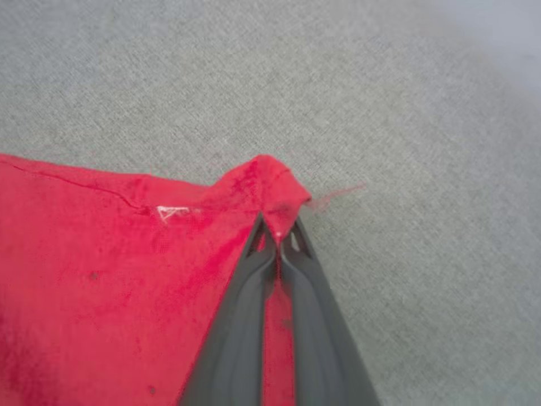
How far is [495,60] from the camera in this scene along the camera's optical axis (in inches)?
8.28

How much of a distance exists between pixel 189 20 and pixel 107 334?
7.53 inches

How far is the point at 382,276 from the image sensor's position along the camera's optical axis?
0.520 ft

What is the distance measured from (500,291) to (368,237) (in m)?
0.094

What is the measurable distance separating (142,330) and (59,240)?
0.215ft

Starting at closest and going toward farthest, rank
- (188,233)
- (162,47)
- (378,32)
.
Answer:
(188,233)
(162,47)
(378,32)

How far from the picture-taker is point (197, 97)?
166 millimetres

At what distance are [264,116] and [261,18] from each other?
73 mm

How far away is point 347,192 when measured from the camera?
16.5cm

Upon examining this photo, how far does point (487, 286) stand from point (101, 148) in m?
0.246

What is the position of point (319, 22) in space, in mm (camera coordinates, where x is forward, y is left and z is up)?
(189, -34, 127)

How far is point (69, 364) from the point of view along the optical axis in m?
0.133

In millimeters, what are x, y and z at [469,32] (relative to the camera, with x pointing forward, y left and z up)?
(212, -161, 138)

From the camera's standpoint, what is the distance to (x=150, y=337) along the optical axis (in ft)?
0.436

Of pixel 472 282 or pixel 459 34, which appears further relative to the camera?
pixel 459 34

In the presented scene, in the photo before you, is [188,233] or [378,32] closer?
[188,233]

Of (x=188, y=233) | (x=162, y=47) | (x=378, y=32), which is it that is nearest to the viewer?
(x=188, y=233)

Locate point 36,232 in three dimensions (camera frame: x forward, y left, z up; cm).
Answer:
(14.5, 12.5, -1.5)

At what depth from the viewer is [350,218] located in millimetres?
162

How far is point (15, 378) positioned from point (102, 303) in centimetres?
5.5

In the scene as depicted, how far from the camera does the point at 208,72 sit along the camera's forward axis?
0.559ft

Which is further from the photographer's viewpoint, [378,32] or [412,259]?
[378,32]

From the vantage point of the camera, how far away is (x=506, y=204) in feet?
0.589
